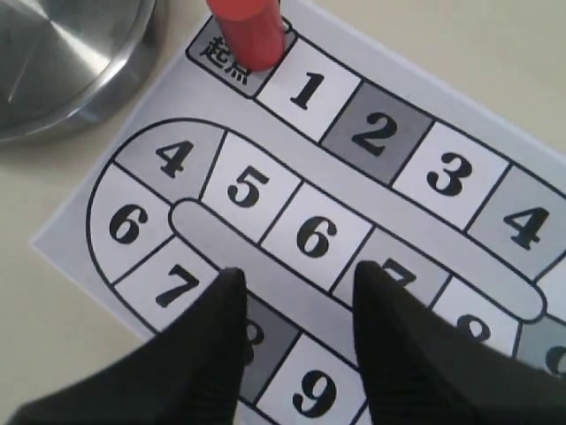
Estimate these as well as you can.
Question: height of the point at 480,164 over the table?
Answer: Approx. 0.0 in.

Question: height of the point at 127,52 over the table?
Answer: Approx. 1.7 in.

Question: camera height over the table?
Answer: Approx. 9.5 in.

